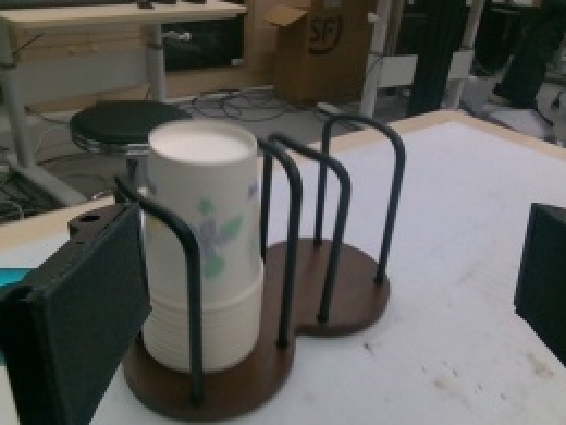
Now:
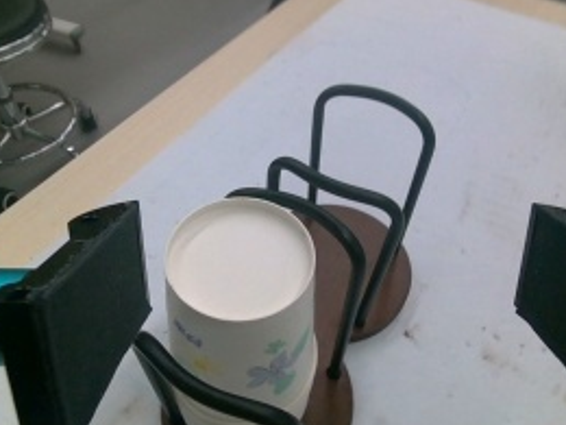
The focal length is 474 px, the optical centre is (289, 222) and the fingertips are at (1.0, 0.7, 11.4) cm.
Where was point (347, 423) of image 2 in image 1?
[276, 382]
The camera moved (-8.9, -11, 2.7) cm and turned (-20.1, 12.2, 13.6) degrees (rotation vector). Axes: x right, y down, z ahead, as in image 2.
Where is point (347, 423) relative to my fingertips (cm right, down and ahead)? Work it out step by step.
Same point in image 1: (276, 382)
Lens distortion: small
Without the rotation = (276, 382) rotated by (20.1, -12.2, -13.6) degrees = (194, 223)
Parallax in y = 223 − 423 = -200 px
Pixels from centre = 223 − 222 = 1 px
Depth = (focal length × move down − pixels from centre × move ahead) / parallax = (474 × (-11) − 1 × 2.7) / (-200) = (-5214 − 2.7) / (-200) = -5216.7 / (-200) = 26.1 cm
Right of the camera = (x − centre x) × depth / focal length = (347 − 289) × 26.1 / 474 = 3.2 cm
Down from the camera = (y − centre y) × depth / focal length = (423 − 222) × 26.1 / 474 = 11.1 cm
Offset = (right, down, depth) − fingertips = (3.2, 11.1, 26.1) − (1.0, 0.7, 11.4) = (2.2, 10.4, 14.7) cm
Would the fingertips close on that exact spot? no
